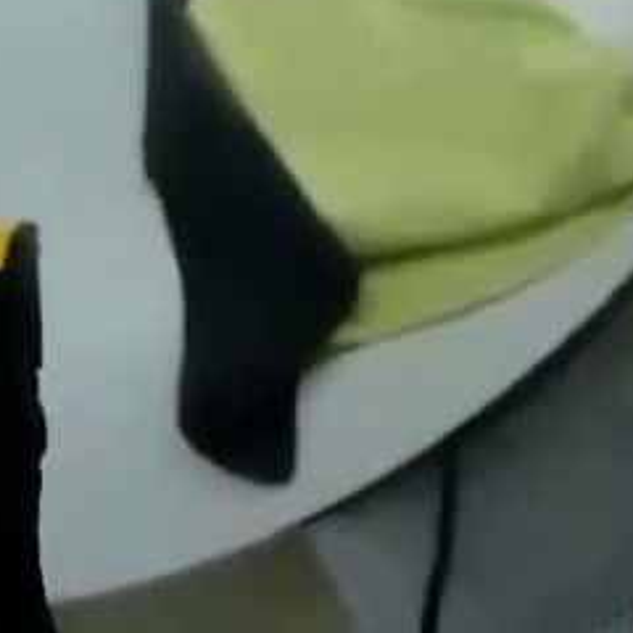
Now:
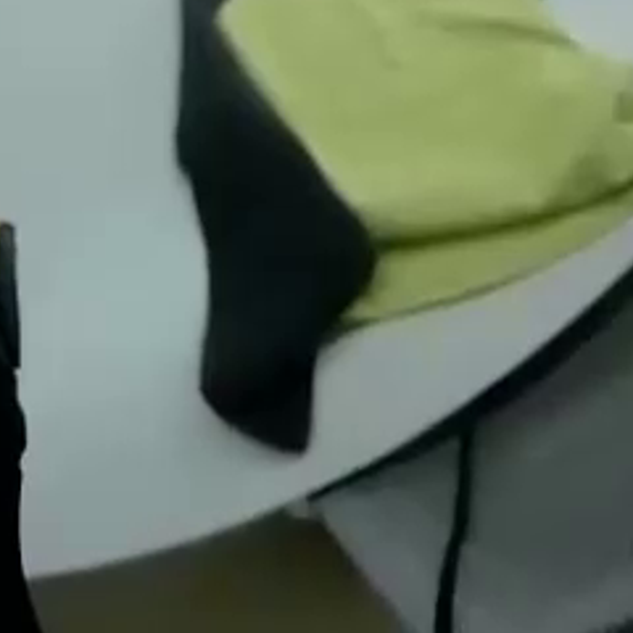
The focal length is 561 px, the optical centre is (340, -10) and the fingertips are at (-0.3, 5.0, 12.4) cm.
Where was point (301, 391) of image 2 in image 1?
[285, 420]
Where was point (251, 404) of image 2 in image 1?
[230, 438]
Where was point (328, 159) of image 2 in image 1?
[304, 165]
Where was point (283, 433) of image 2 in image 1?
[265, 465]
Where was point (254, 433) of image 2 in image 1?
[232, 468]
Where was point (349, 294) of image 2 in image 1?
[332, 315]
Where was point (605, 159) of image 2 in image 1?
[604, 157]
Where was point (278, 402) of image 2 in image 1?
[257, 433]
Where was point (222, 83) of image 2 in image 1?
[191, 80]
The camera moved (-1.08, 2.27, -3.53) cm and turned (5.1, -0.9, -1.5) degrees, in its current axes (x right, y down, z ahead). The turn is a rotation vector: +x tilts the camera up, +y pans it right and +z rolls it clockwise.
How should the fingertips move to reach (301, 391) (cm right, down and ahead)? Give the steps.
In image 1: (285, 420)
Lens distortion: too large to triangulate
Depth by eye ≈ 22.3 cm
Right of the camera ≈ -1.9 cm
Down from the camera ≈ 19.7 cm
Offset = (right, down, depth) - fingertips = (-1.9, 19.7, 22.3) - (-0.3, 5.0, 12.4) = (-1.6, 14.7, 9.9) cm
Between the fingers? no
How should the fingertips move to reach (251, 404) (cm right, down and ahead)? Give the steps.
In image 1: (230, 438)
Lens distortion: too large to triangulate
Depth by eye ≈ 20.7 cm
Right of the camera ≈ -4.1 cm
Down from the camera ≈ 19.4 cm
Offset = (right, down, depth) - fingertips = (-4.1, 19.4, 20.7) - (-0.3, 5.0, 12.4) = (-3.8, 14.4, 8.3) cm
Between the fingers? no
